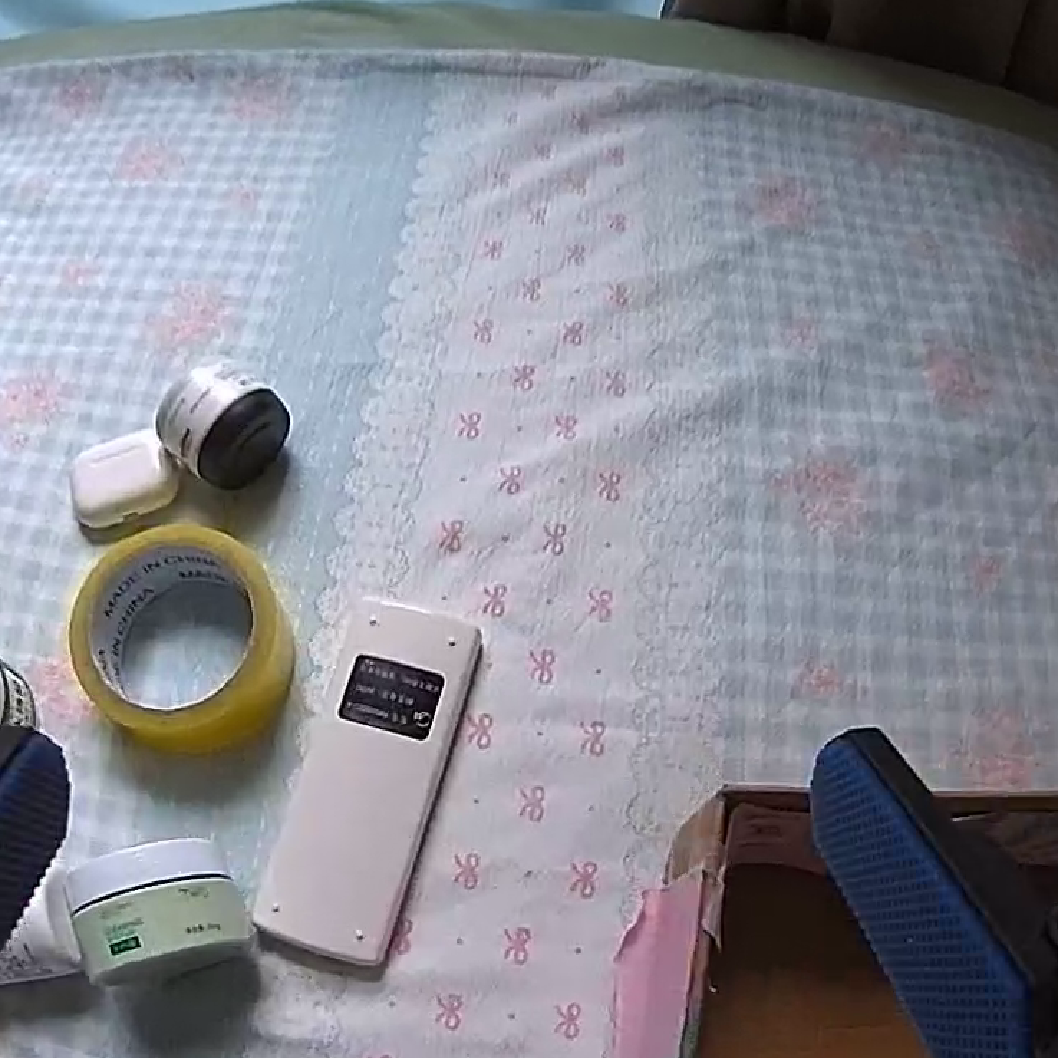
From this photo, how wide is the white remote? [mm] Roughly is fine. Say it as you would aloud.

Fifty-eight millimetres.

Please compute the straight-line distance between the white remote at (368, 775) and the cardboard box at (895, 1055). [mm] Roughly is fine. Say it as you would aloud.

Two hundred sixty millimetres.

